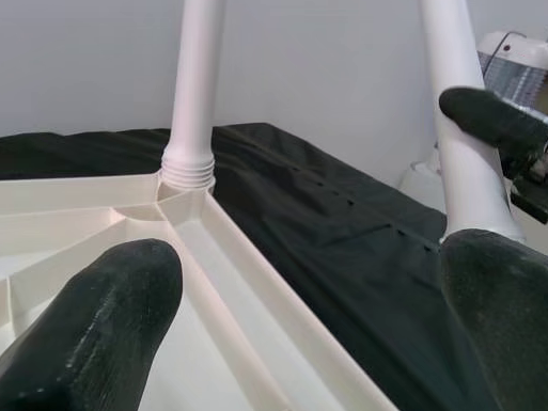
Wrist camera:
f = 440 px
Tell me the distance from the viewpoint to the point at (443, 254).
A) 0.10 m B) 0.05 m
A
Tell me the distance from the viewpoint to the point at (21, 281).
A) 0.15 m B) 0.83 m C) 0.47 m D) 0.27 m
D
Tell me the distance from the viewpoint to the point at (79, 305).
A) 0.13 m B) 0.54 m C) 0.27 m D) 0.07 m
D
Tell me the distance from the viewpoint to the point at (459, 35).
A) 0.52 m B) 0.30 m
B
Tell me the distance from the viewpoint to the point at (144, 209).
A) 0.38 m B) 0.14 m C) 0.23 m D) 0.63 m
A
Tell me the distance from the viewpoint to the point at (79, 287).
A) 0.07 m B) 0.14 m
A
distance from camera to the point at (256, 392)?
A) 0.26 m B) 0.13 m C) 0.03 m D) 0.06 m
A
